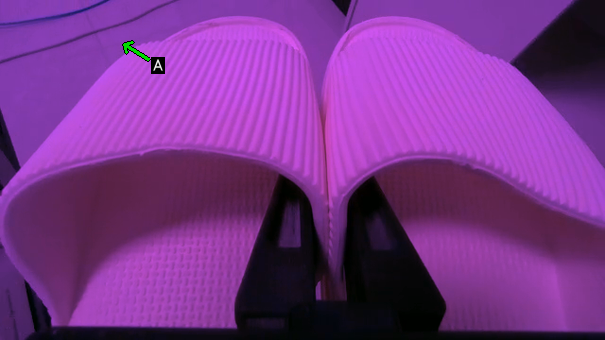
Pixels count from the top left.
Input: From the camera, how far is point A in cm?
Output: approximately 73.2 cm
